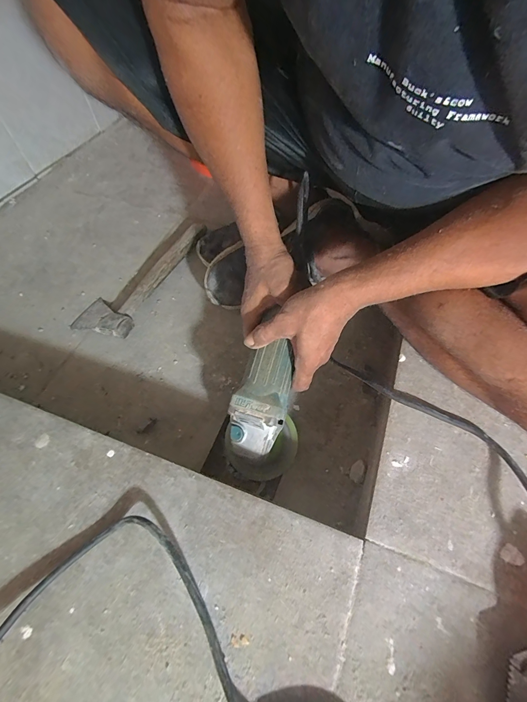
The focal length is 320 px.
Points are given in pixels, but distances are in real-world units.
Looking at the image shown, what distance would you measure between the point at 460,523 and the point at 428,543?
38mm

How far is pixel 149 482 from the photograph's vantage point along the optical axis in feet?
1.129

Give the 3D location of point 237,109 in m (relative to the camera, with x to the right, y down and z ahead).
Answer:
(-0.027, -0.247, 0.329)

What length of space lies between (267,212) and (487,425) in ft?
1.170

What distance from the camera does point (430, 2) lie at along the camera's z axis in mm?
159

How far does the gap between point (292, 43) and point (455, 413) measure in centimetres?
45.5

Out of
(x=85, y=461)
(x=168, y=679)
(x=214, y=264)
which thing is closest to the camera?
(x=168, y=679)

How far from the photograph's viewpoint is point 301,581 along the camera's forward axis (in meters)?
0.294

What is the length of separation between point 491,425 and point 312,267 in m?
0.314

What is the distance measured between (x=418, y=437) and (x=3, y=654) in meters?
0.435

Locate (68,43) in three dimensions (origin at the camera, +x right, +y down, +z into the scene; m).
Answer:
(-0.218, -0.345, 0.360)

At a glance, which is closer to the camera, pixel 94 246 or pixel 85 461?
pixel 85 461

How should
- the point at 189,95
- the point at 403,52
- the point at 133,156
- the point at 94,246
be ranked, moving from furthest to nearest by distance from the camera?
1. the point at 133,156
2. the point at 94,246
3. the point at 189,95
4. the point at 403,52

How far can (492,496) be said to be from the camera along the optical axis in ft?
1.066

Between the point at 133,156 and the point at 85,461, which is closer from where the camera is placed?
the point at 85,461

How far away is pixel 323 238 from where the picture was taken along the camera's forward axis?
19.63 inches

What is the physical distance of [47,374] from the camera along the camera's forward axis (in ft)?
1.739

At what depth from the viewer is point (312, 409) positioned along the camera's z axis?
0.482 m

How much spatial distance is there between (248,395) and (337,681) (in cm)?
26.3

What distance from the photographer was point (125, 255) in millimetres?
677

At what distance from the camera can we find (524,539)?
0.302 m

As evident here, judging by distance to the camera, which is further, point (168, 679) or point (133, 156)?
point (133, 156)

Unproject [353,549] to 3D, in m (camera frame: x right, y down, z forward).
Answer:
(0.086, 0.189, 0.306)
